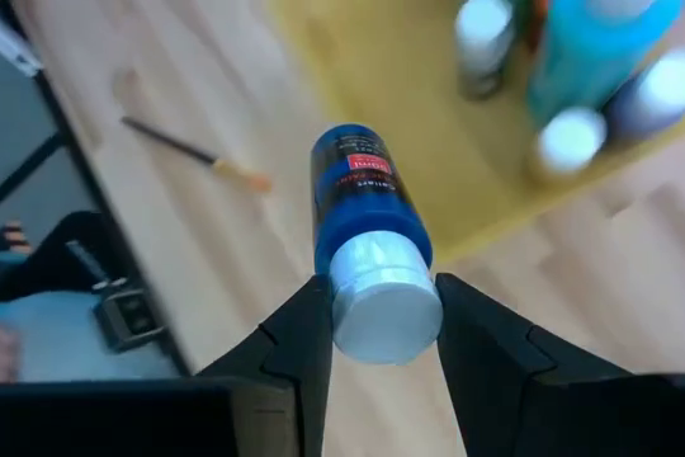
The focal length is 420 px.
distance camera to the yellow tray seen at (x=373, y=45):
34.6cm
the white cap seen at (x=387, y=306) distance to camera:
9.6cm
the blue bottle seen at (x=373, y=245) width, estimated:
3.2cm
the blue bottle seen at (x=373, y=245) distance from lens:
10.6cm
